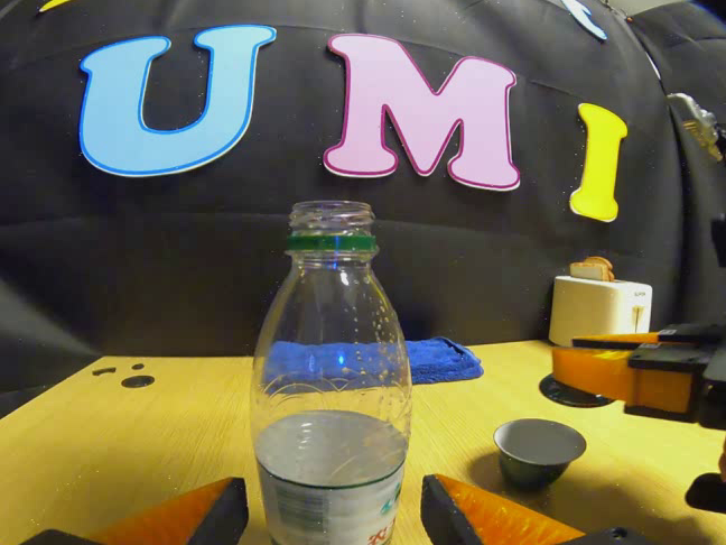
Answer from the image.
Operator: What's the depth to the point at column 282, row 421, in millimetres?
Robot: 111
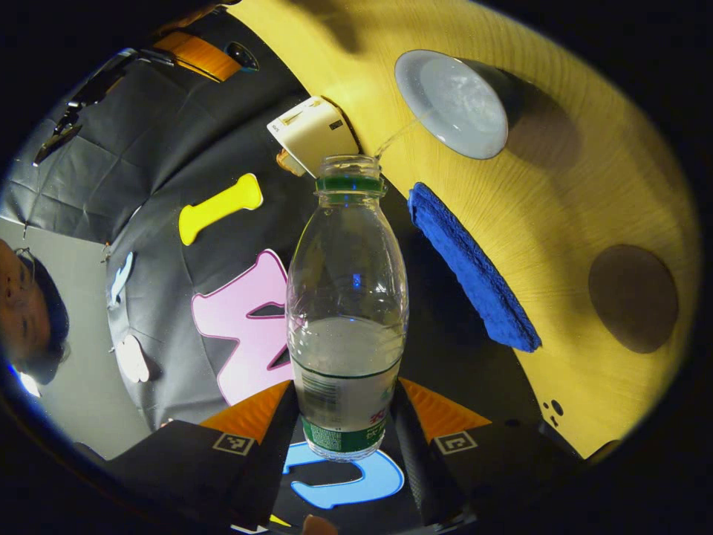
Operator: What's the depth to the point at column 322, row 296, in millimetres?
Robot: 93
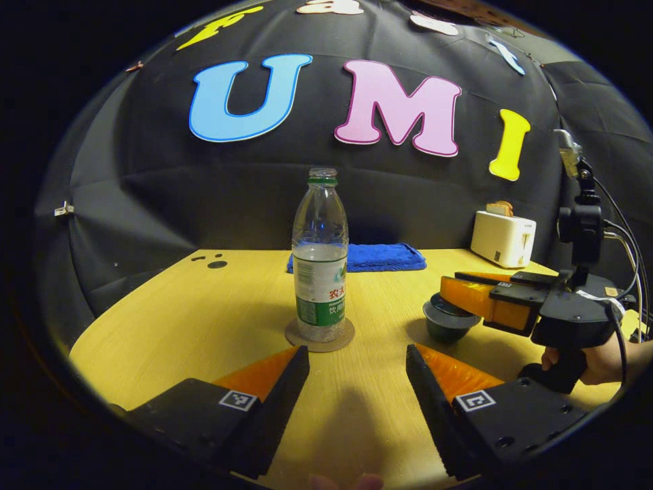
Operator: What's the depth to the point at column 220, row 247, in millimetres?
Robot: 584
